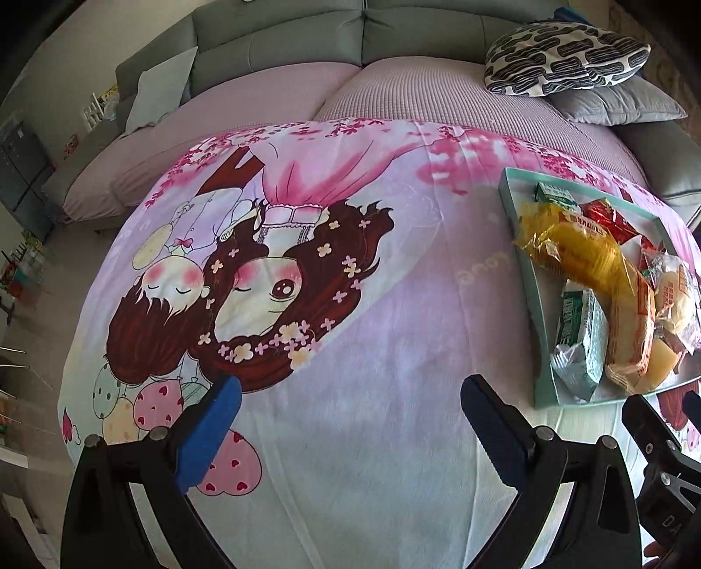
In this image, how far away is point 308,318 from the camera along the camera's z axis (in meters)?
0.204

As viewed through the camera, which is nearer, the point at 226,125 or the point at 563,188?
the point at 563,188

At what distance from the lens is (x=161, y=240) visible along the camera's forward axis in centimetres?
25.7

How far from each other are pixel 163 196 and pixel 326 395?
36.8 cm

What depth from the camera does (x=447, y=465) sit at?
0.140m

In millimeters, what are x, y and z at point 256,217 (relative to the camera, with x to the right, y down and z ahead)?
(-97, -87, 258)

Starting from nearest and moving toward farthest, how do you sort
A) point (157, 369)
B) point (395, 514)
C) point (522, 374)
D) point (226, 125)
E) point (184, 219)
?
1. point (395, 514)
2. point (522, 374)
3. point (157, 369)
4. point (184, 219)
5. point (226, 125)

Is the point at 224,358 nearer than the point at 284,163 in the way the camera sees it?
Yes

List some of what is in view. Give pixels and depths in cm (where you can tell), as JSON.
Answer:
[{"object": "shallow teal tray", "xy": [532, 280], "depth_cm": 16.6}, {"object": "green-white pack", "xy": [578, 337], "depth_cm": 12.1}, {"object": "black-and-white patterned cushion", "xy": [565, 57]}, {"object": "yellow pack", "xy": [578, 251], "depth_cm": 14.0}]

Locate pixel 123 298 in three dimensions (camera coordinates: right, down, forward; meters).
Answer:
(-0.264, -0.004, 0.233)

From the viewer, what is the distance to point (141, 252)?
0.258m

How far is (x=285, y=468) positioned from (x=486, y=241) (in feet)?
0.790

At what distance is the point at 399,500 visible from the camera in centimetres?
13.4

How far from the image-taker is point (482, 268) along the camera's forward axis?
0.201 metres

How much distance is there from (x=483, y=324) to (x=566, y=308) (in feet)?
0.219

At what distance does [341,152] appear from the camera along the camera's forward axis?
0.977ft

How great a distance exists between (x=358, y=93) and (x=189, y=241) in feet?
1.366

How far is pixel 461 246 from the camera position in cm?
21.3
